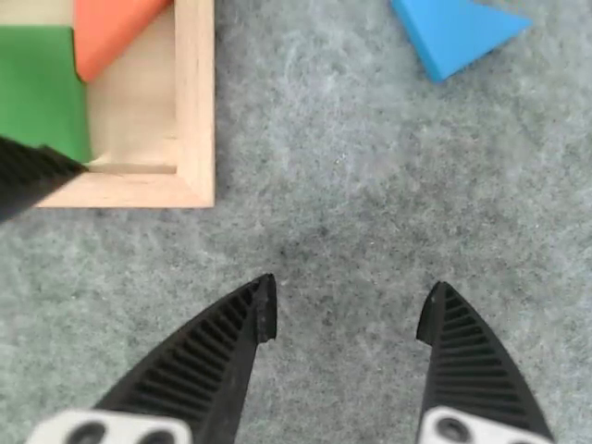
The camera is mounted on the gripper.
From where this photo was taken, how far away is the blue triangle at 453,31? Approx. 0.129 meters.
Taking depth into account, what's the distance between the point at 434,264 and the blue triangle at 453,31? Approx. 0.075 meters.
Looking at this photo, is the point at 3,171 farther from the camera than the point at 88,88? No.
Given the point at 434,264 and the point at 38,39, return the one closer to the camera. The point at 38,39.
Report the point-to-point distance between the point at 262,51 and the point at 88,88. Approx. 0.052 meters.
